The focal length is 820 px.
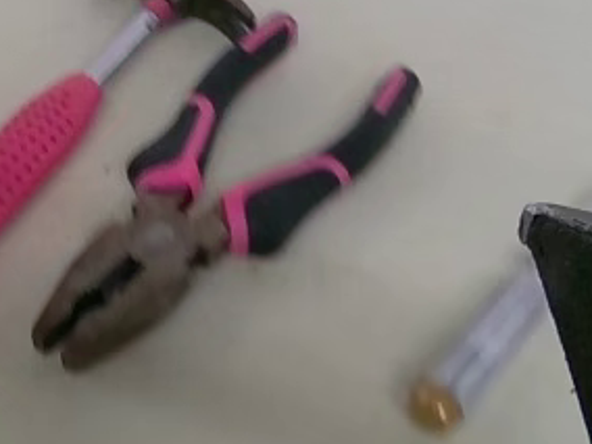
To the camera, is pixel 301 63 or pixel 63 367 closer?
pixel 63 367

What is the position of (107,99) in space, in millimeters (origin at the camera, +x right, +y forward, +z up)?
(-63, 268, 41)

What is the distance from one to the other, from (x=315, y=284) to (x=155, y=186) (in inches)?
2.06

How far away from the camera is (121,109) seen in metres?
0.266

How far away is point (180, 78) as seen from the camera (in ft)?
0.924

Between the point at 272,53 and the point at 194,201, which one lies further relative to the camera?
the point at 272,53

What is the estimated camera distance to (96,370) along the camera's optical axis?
20.0 cm

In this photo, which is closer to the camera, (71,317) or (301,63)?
(71,317)

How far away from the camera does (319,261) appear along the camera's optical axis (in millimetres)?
236

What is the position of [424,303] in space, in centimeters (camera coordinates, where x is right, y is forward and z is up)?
(3.4, 23.0, -2.2)

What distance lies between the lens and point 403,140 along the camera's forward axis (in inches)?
10.86

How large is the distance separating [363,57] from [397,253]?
95 mm

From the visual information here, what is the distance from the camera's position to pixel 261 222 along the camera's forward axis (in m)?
0.229

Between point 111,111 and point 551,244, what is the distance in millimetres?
190

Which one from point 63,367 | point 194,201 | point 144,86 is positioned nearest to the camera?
point 63,367

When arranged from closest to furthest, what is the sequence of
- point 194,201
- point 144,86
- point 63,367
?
point 63,367
point 194,201
point 144,86

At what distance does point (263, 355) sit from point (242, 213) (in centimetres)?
4.0

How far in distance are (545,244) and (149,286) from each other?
0.126 meters

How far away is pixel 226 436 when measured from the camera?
19.4 centimetres

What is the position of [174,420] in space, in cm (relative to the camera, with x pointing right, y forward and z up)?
(-2.9, 19.5, -4.7)

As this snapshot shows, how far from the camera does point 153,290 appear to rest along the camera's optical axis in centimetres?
20.9

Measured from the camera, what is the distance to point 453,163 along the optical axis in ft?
0.888

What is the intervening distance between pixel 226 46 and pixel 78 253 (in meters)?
0.108
